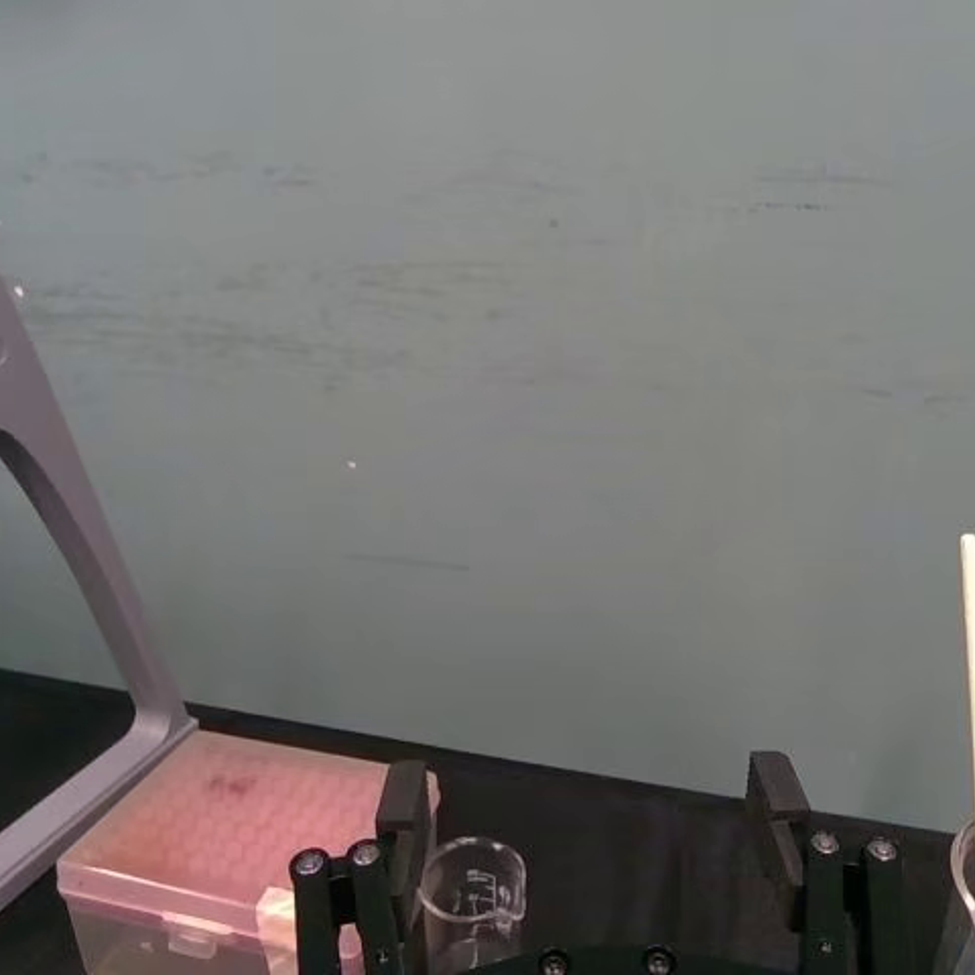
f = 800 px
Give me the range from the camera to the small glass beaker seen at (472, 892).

Around 0.305 m.

